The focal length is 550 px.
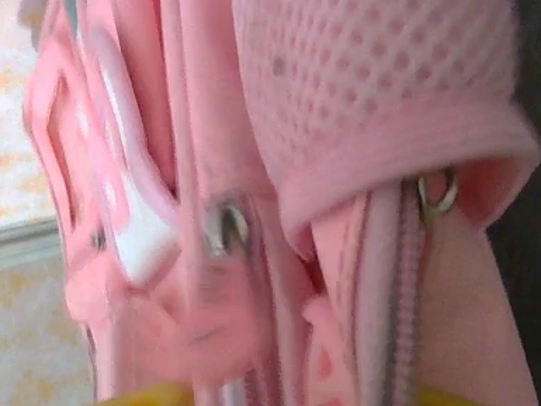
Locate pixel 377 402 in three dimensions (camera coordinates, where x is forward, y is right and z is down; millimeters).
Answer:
(64, 13, 23)

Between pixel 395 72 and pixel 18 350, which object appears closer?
pixel 395 72

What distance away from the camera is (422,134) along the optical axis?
0.07 metres

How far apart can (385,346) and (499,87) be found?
0.04 meters

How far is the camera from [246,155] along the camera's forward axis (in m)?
0.10

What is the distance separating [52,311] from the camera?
0.73 metres

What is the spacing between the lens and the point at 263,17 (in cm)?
8.0

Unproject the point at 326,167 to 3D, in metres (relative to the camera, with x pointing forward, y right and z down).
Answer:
(0.070, 0.007, -0.005)

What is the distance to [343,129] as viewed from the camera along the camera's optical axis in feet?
0.23

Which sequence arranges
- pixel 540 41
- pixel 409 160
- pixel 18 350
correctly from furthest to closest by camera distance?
pixel 18 350, pixel 540 41, pixel 409 160

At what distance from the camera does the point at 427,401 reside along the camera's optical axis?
0.257ft

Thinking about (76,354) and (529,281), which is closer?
(529,281)

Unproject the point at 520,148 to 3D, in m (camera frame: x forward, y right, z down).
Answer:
(0.067, 0.031, -0.007)

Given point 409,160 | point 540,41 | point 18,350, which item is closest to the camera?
point 409,160

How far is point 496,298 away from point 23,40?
38.8 cm

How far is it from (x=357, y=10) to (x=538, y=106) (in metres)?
0.09

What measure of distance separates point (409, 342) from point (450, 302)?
0.02 m

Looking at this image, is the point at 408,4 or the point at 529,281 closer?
the point at 408,4

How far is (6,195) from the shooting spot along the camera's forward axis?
24.63 inches

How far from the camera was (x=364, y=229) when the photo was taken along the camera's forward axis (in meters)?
0.07

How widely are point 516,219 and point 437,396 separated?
8.7 centimetres

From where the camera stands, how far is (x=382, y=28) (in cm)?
6.7
